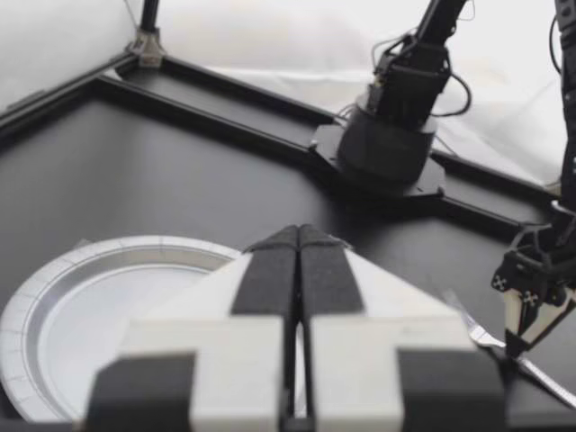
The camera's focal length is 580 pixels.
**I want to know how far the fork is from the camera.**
approx. 0.558 metres

